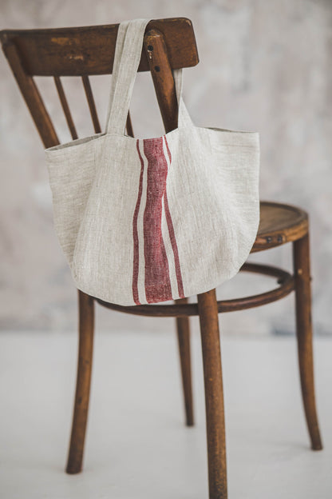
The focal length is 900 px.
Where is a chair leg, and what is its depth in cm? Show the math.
Pixel: (306, 337)
Edge pixels: (299, 239), (314, 449)
Apparent size = sqrt((314 - 299)**2 + (449 - 239)**2) = 211 px
Real size ~ 48.5 cm
Distance = focal length * real size / apparent size = 900 * 48.5 / 211 = 206.9 cm
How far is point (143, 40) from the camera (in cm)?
160.4
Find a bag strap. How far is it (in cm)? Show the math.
Pixel: (129, 74)
Edge pixels: (123, 134), (128, 21)
Apparent size = sqrt((128 - 123)**2 + (134 - 21)**2) = 113 px
Real size ~ 20.6 cm
Distance = focal length * real size / apparent size = 900 * 20.6 / 113 = 164.1 cm
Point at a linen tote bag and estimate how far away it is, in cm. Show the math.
Pixel: (153, 199)
Edge pixels: (122, 24), (170, 297)
Apparent size = sqrt((170 - 122)**2 + (297 - 24)**2) = 277 px
Real size ~ 51.2 cm
Distance = focal length * real size / apparent size = 900 * 51.2 / 277 = 166.4 cm
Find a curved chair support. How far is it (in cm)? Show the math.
Pixel: (221, 305)
Edge pixels: (101, 305), (293, 282)
Apparent size = sqrt((293 - 101)**2 + (305 - 282)**2) = 193 px
Real size ~ 39.5 cm
Distance = focal length * real size / apparent size = 900 * 39.5 / 193 = 184.2 cm
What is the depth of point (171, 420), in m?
2.406
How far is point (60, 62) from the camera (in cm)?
172.6
